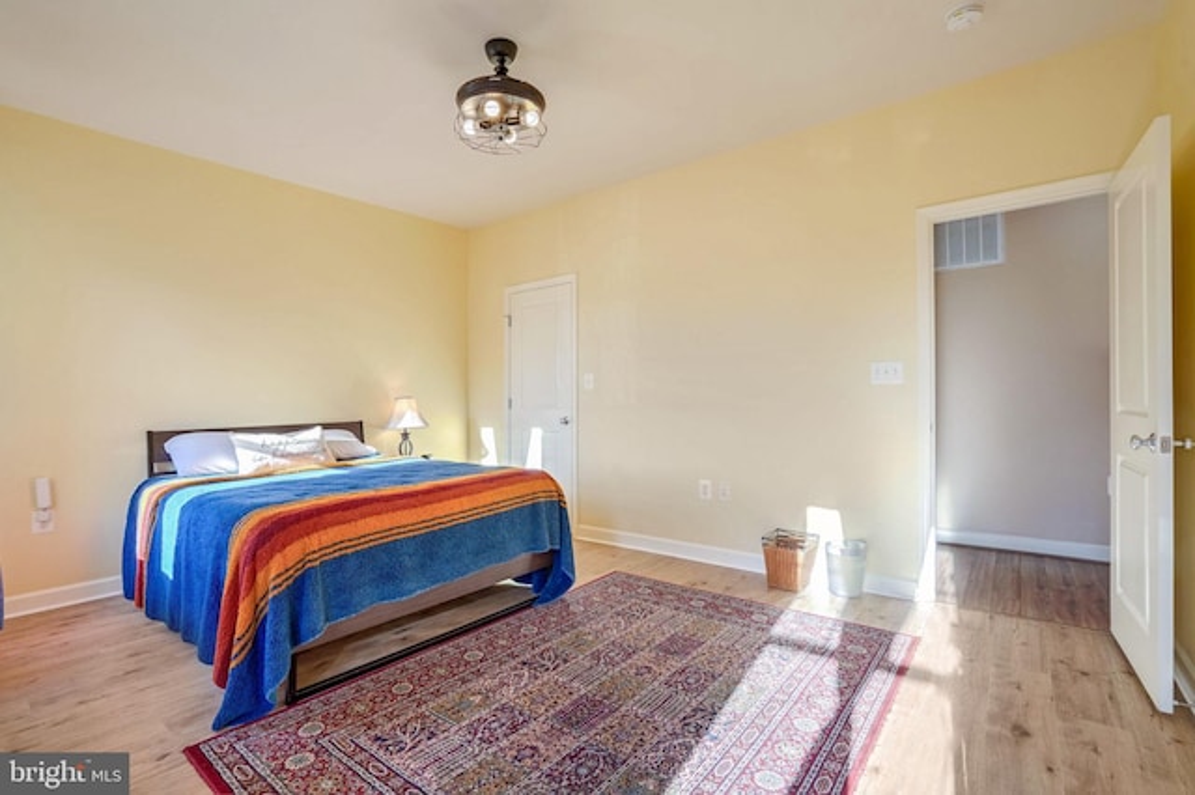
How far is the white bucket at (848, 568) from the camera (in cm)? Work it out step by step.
Endpoints: (845, 539), (846, 597)
Physical size: about 31.6 cm
Size in pixels = sqrt((846 - 845)^2 + (597 - 539)^2) = 58 px
Focal length: about 570 px
Distance = focal length * physical size / size in pixels = 570 * 31.6 / 58 = 310.6 cm
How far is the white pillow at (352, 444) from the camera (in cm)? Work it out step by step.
Endpoints: (328, 448), (375, 449)
Physical size: about 33.7 cm
Size in pixels = sqrt((375 - 328)^2 + (449 - 448)^2) = 47 px
Distance = focal length * physical size / size in pixels = 570 * 33.7 / 47 = 408.7 cm
